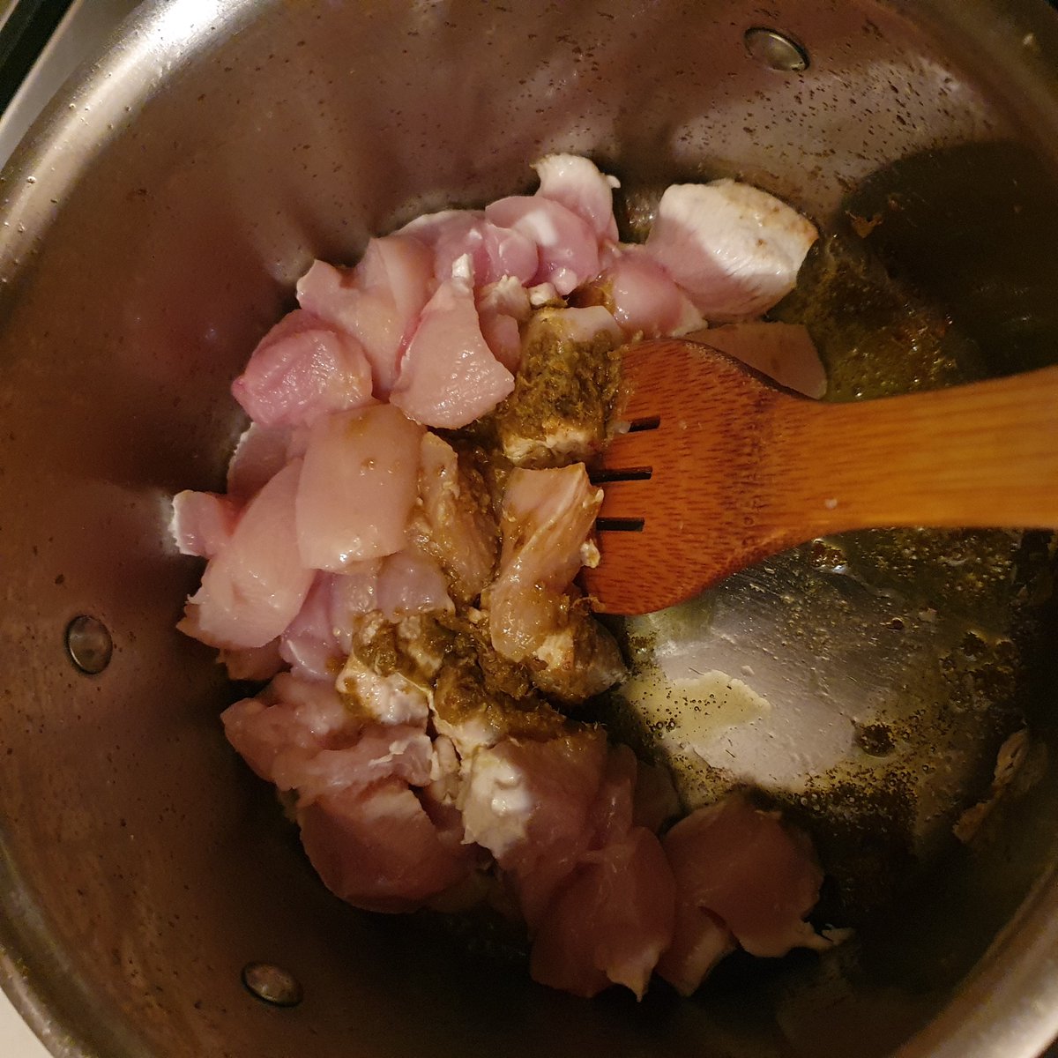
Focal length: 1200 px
What length does the raw chicken piece at (608, 898) have? Answer: Roughly 2.2 inches
The slotted wooden spatula head at (681, 477) is how far from the camera? Answer: Roughly 10.5 inches
